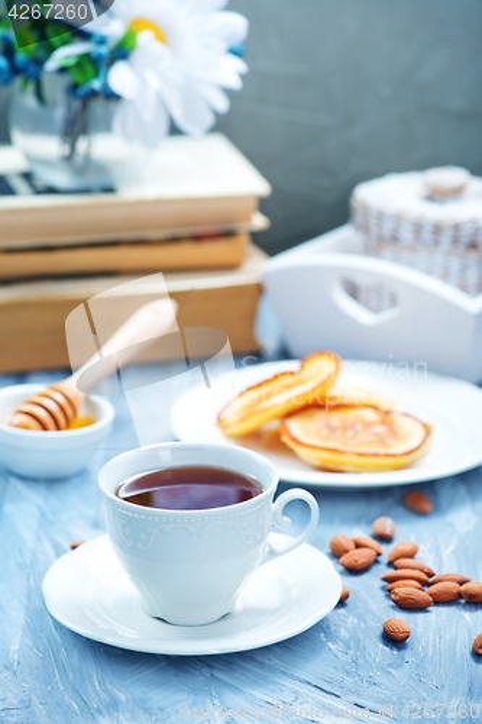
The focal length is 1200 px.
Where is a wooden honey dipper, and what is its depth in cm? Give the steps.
Position in the image: (67, 390)
Opposite edges: (23, 429), (174, 301)
Size in the image = sqrt((174 - 23)**2 + (429 - 301)**2) = 198 px
Physical size ~ 12.3 cm
Depth = focal length * physical size / size in the image = 1200 * 12.3 / 198 = 74.5 cm
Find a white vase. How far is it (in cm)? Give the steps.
Position in the image: (71, 138)
Opposite edges: (13, 99), (132, 177)
Size in the image = sqrt((132 - 13)**2 + (177 - 99)**2) = 142 px
Physical size ~ 10.5 cm
Depth = focal length * physical size / size in the image = 1200 * 10.5 / 142 = 88.7 cm
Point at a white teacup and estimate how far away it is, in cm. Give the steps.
Position in the image: (197, 539)
Opposite edges: (113, 548), (316, 513)
Size in the image = sqrt((316 - 113)**2 + (548 - 513)**2) = 206 px
Physical size ~ 9.7 cm
Depth = focal length * physical size / size in the image = 1200 * 9.7 / 206 = 56.5 cm
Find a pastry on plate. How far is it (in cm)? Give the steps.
Position in the image: (355, 438)
Opposite edges: (281, 435), (427, 442)
Size in the image = sqrt((427 - 281)**2 + (442 - 435)**2) = 146 px
Physical size ~ 8.9 cm
Depth = focal length * physical size / size in the image = 1200 * 8.9 / 146 = 73.2 cm
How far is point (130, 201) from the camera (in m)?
0.880
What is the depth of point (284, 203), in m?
1.119
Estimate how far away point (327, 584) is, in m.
0.595
